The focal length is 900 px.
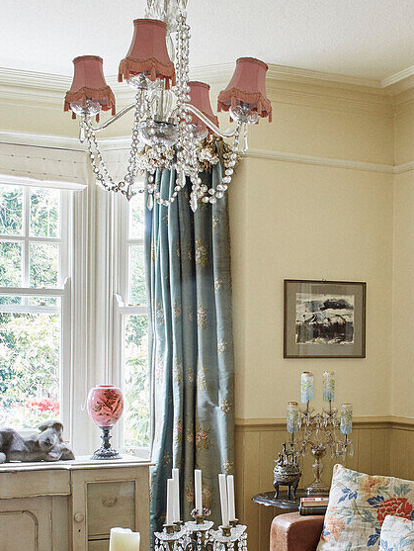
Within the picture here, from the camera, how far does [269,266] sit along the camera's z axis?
5.02m

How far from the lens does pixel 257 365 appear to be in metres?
4.96

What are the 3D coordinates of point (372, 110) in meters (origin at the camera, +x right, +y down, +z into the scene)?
(0.97, -0.96, 5.32)

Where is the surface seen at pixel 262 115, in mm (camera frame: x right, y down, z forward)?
(198, -560, 3247)

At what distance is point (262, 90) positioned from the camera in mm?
3232

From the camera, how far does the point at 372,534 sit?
4013 mm

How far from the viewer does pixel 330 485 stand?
16.3ft

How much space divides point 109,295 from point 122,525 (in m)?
1.34

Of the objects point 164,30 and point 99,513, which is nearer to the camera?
point 164,30

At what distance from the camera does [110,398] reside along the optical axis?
491cm

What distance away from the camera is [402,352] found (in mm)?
5156

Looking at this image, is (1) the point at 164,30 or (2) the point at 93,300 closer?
(1) the point at 164,30

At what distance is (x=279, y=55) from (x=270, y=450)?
6.89ft

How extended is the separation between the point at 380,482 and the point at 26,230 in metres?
2.48

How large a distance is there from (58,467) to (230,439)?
0.91 m

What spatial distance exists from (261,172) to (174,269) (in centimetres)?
72

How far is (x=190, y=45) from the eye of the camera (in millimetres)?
4718

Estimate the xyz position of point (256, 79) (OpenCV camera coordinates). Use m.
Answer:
(0.17, -0.67, 3.20)

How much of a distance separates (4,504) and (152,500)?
2.61ft

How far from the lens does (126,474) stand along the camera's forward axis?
479cm

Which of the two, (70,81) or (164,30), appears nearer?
(164,30)
